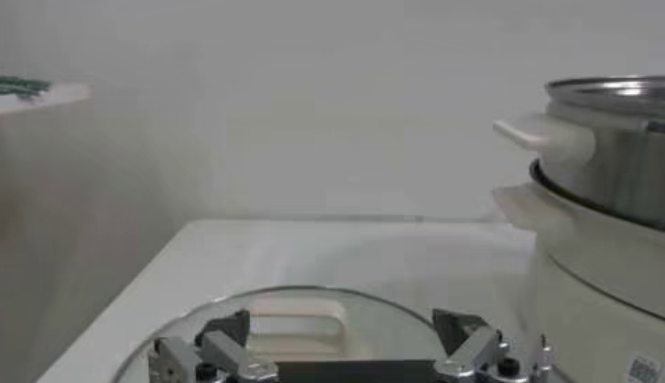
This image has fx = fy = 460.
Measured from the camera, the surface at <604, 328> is 30.9cm away.
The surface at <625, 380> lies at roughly 30.0cm from the camera.
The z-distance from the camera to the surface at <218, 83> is 65.5cm.
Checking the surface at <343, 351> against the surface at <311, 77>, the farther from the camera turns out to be the surface at <311, 77>.
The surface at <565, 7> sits 59.9cm from the camera.
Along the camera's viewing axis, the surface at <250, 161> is 68.6cm out.
